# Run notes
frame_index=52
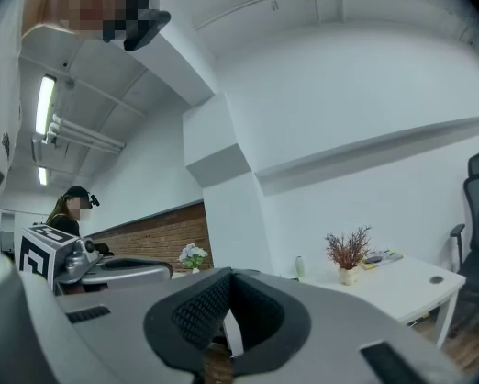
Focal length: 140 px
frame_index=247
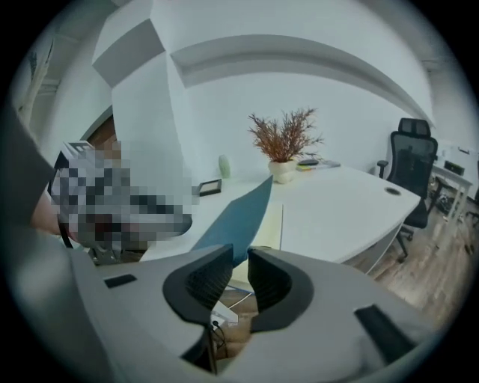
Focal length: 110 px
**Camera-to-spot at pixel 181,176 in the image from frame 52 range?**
1.175 m.

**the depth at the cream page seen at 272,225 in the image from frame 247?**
0.217 m.

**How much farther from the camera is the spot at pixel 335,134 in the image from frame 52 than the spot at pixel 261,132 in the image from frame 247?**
0.335 m.

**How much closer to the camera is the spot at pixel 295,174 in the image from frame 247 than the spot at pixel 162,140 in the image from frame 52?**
0.930 m.

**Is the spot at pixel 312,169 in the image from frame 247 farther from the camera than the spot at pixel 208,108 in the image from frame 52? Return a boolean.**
False

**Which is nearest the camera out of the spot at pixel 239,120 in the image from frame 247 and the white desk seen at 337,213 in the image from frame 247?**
The white desk seen at 337,213 in the image from frame 247.

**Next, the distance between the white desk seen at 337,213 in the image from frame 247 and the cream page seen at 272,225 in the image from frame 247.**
0.152 m.

